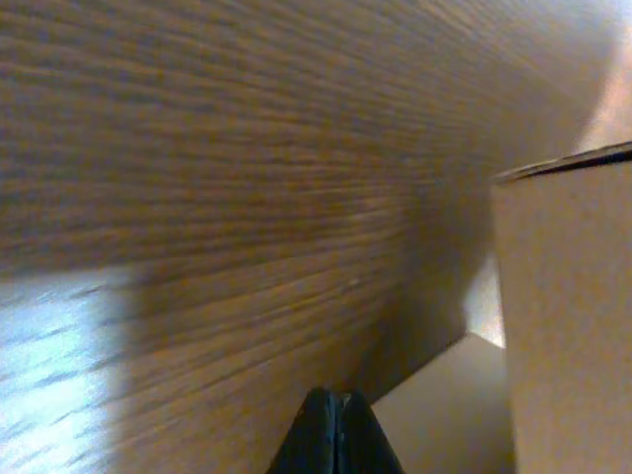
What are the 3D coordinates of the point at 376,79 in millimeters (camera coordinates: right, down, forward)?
(15, -40, 119)

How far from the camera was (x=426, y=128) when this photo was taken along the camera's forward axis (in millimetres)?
149

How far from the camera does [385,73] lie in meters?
0.121

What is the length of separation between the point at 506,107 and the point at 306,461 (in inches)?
6.76

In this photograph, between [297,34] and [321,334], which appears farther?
[321,334]

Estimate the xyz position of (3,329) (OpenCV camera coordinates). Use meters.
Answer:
(-0.048, 0.014, 0.075)

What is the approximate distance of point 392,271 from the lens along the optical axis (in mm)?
173

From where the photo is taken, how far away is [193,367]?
11.2 cm

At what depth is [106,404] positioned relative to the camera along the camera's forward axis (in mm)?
96

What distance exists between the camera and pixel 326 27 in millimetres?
100

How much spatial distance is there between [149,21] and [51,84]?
0.056 ft

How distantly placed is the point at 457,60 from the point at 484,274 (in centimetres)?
15.2

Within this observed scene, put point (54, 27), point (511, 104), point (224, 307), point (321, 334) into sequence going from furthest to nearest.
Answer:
point (511, 104) → point (321, 334) → point (224, 307) → point (54, 27)

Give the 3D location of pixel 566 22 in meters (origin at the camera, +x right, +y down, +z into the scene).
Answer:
(0.112, -0.096, 0.205)

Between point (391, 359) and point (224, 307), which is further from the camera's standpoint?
point (391, 359)

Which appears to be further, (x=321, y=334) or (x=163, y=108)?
(x=321, y=334)

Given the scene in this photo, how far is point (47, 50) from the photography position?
65 mm

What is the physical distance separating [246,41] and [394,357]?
16.0 centimetres

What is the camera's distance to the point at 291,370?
14.6cm

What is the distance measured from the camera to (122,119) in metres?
0.076

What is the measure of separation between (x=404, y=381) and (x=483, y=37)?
0.157 meters

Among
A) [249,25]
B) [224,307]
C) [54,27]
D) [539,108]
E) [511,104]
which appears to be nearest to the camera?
[54,27]
